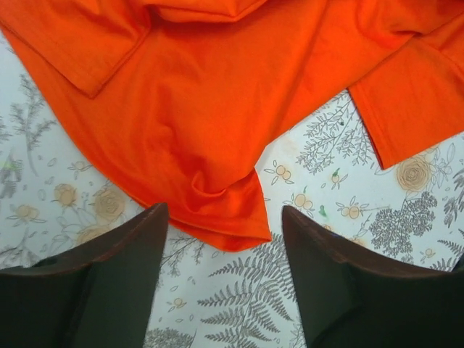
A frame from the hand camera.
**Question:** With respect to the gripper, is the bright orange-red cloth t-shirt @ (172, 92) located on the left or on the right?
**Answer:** Left

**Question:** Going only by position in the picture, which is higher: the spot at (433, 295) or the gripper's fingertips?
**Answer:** The gripper's fingertips

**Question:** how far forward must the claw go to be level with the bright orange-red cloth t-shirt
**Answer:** 5.4 inches

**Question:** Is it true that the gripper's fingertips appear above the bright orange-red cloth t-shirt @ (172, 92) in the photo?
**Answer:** No

